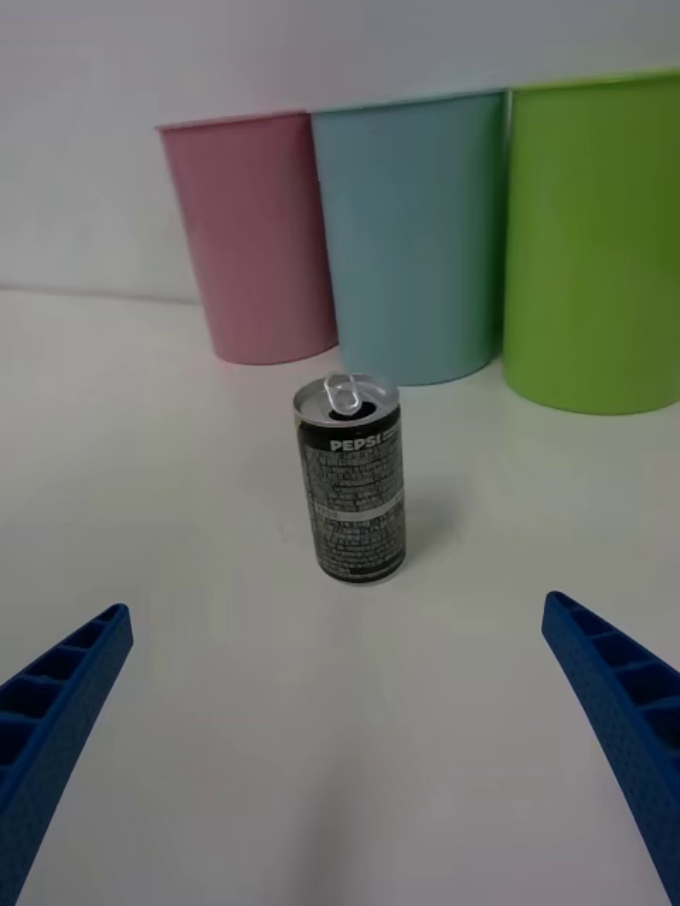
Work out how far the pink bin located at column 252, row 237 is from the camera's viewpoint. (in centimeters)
about 50.9 centimeters
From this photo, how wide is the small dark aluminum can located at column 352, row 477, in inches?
about 2.0 inches
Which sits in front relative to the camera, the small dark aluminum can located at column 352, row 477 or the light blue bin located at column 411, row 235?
the small dark aluminum can
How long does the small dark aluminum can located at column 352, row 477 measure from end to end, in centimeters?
about 11.3 centimeters
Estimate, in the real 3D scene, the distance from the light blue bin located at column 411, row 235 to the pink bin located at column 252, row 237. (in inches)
about 6.2 inches
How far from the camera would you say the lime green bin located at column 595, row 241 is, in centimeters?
about 36.7 centimeters
